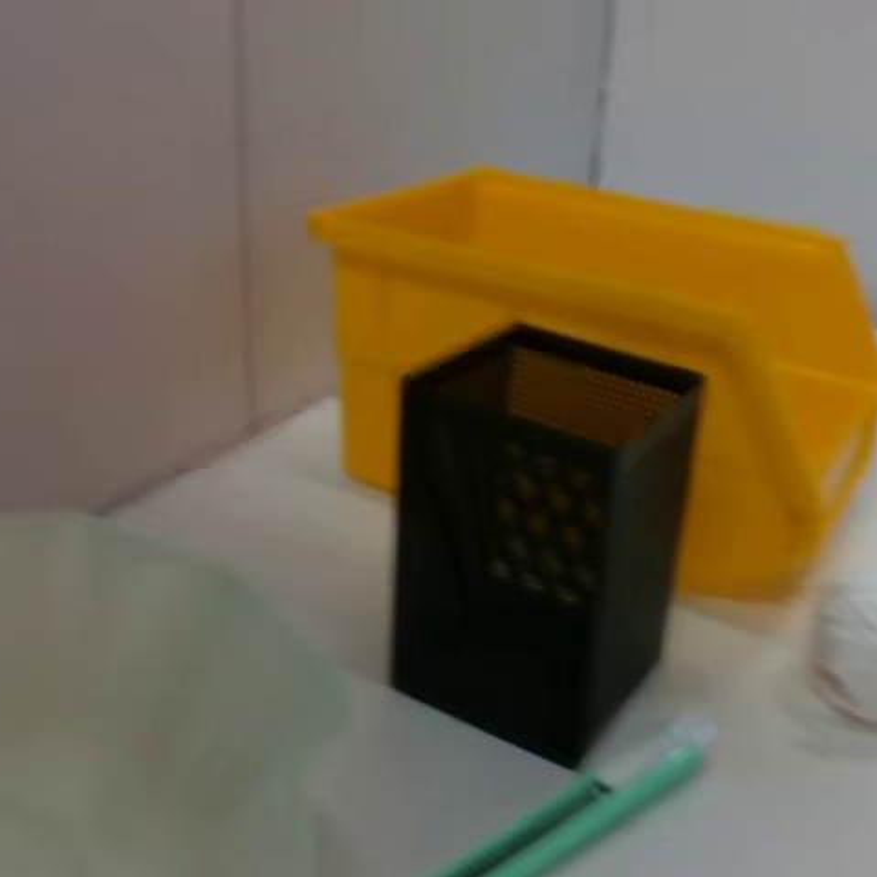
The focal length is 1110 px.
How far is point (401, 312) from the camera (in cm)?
44.4
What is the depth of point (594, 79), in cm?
80.9
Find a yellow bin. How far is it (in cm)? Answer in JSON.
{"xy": [594, 284], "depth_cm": 39.3}
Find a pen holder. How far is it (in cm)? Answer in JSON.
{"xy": [550, 443], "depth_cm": 30.6}
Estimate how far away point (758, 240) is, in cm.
49.4
